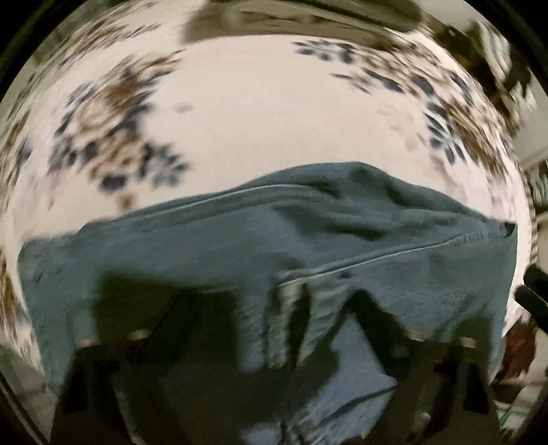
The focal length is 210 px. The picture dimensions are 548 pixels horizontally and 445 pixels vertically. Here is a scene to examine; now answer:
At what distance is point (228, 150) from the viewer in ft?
0.45

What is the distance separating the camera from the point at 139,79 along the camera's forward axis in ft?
0.48

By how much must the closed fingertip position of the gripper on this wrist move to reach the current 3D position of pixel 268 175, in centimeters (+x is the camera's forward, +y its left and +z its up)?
(0.2, 0.4, 7.1)

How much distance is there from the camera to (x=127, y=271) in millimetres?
114

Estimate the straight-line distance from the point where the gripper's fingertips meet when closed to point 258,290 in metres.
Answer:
0.01

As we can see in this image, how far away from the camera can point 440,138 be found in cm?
16.1

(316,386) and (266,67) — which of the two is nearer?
(316,386)

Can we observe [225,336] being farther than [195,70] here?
No

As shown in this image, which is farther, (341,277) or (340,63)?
(340,63)

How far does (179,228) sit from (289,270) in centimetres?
7.3

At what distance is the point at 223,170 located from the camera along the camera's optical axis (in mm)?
134

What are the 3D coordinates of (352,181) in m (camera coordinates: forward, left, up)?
(0.126, -0.050, 0.032)

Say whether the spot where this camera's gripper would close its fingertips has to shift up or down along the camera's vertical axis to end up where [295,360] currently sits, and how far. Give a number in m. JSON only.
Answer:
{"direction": "down", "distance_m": 0.045}

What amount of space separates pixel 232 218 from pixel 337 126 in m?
0.11

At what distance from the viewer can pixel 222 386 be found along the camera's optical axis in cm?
10.5

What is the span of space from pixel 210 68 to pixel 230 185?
0.442 ft

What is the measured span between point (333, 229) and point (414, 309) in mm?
88

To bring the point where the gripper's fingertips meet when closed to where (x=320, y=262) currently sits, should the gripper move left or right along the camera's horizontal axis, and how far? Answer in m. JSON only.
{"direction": "right", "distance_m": 0.027}

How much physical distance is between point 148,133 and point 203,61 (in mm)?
102

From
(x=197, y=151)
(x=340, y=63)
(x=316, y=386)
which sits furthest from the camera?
(x=340, y=63)

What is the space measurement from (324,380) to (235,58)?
28.8 cm

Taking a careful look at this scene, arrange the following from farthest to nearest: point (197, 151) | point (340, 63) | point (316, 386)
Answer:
1. point (340, 63)
2. point (197, 151)
3. point (316, 386)

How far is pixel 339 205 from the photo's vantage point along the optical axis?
0.13m

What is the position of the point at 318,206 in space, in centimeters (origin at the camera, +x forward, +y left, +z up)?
(12.9, -2.7, 1.5)

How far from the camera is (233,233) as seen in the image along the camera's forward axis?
124 millimetres

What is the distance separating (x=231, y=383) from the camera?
0.349ft

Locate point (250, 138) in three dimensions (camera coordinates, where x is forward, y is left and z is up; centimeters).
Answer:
(13.9, 1.7, 6.6)
